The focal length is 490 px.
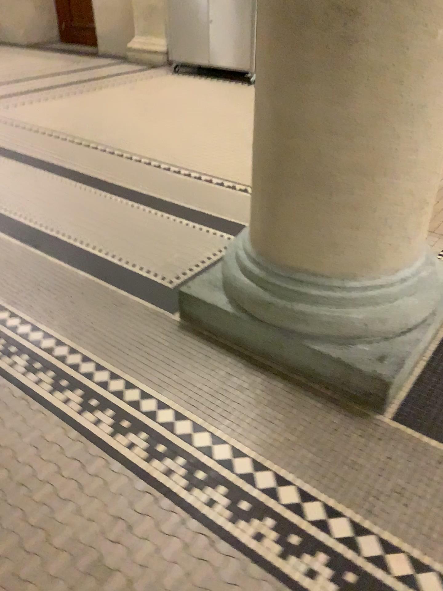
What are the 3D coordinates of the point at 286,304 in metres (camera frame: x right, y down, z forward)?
(0.18, 0.04, 1.38)

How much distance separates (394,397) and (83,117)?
3.52 meters

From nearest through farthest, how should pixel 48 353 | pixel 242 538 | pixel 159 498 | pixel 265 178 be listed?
pixel 242 538 → pixel 159 498 → pixel 265 178 → pixel 48 353

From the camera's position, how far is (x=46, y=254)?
2045 mm

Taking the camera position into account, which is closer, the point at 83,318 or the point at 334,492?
the point at 334,492

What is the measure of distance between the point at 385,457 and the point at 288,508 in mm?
280

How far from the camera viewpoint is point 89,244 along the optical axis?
2100 millimetres

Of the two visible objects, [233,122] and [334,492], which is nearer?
[334,492]

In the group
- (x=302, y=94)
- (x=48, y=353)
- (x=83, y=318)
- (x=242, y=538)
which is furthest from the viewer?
(x=83, y=318)

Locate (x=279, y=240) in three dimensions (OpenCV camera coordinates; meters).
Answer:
(0.16, -0.14, 1.38)

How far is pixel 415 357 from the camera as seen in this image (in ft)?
4.48

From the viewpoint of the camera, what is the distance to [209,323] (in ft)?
5.13

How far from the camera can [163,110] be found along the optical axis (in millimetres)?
4172

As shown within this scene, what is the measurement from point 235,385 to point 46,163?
226cm

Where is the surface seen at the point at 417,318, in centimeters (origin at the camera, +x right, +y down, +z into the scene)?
(55, 8, 138)

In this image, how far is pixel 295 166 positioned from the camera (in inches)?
48.7

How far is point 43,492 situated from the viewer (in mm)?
1087

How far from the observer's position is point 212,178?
109 inches

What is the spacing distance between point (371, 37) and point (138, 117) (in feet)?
10.5

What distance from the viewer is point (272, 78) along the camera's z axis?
118 cm

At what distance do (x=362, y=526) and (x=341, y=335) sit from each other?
49cm

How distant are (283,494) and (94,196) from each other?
1.94 meters

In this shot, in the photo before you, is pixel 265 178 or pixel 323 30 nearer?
pixel 323 30
